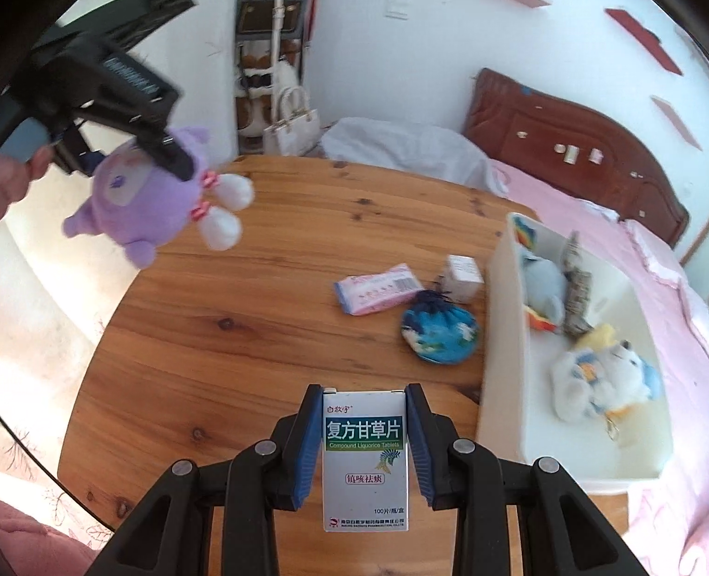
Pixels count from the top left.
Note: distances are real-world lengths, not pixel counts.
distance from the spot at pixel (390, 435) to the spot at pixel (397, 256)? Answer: 28.5 cm.
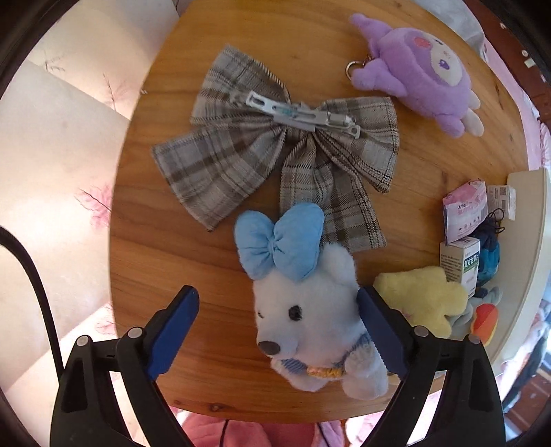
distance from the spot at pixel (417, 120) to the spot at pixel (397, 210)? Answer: 8.7 cm.
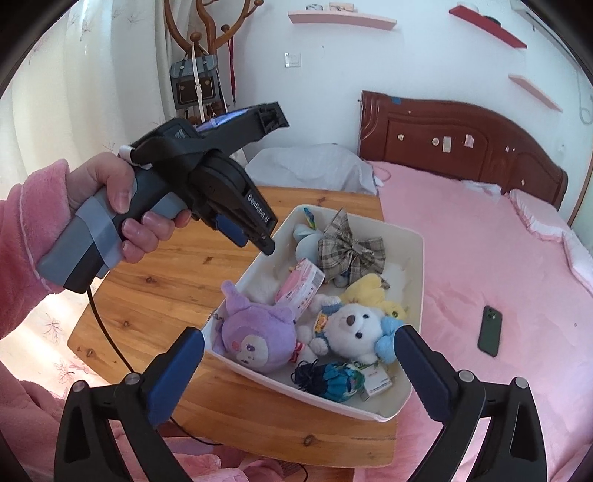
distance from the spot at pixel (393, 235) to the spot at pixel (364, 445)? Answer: 34.3 cm.
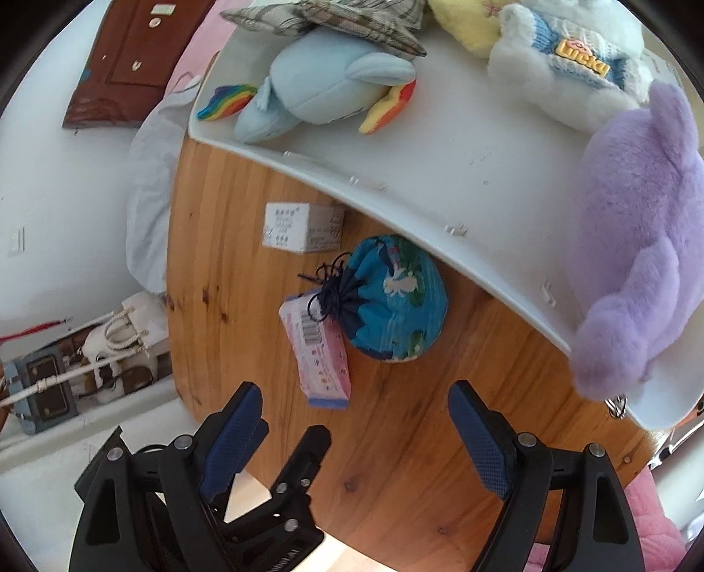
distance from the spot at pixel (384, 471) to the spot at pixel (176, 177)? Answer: 47.5 cm.
